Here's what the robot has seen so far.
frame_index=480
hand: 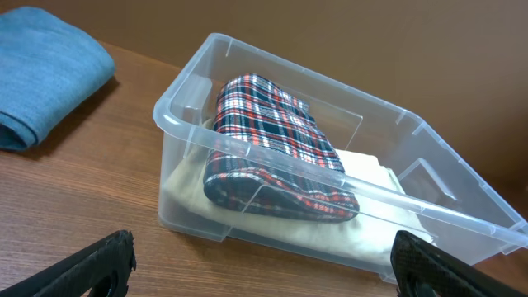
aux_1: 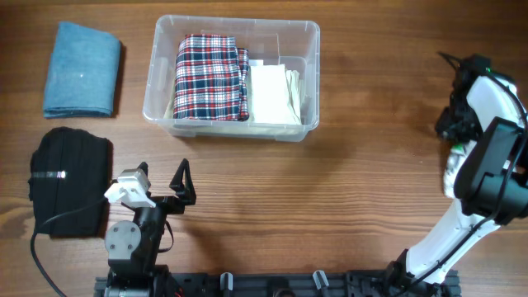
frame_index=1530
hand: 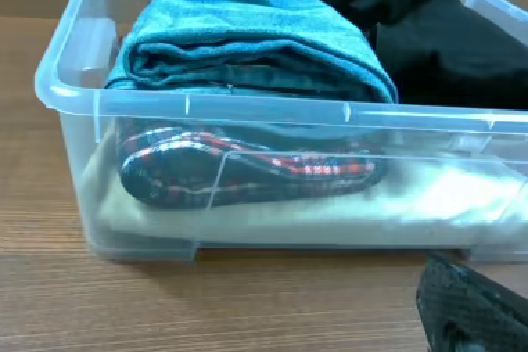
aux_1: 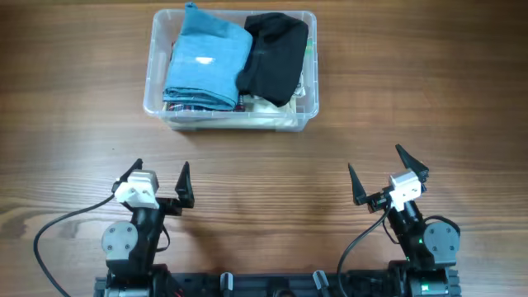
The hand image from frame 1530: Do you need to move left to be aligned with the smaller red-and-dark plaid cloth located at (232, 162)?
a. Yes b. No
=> b
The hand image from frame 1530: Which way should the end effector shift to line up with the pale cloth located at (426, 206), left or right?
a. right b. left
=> a
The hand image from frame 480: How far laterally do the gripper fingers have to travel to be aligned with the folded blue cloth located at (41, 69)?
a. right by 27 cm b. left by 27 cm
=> b
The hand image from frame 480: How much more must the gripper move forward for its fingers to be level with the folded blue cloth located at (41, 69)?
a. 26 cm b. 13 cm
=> a
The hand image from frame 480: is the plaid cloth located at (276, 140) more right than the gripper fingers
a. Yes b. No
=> a
